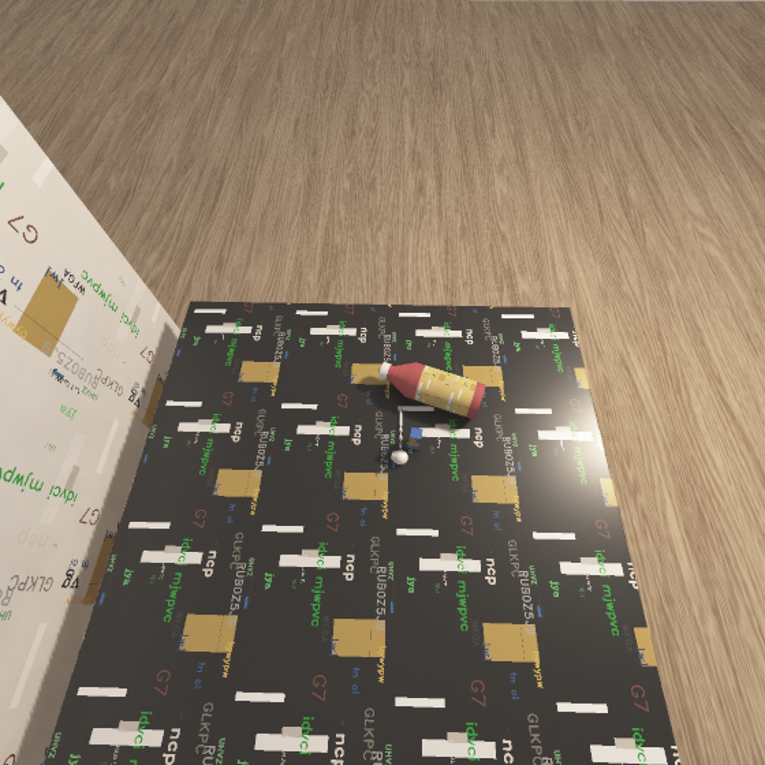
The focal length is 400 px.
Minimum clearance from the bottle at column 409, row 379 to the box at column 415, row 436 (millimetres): 57 millimetres
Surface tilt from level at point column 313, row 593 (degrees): 0 degrees
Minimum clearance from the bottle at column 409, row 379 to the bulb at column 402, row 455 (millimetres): 90 millimetres
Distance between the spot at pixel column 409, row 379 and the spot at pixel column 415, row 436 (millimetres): 99 millimetres
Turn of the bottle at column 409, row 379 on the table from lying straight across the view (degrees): 21 degrees
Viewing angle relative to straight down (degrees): 28 degrees
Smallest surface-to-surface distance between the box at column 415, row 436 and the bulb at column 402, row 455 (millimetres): 12 millimetres
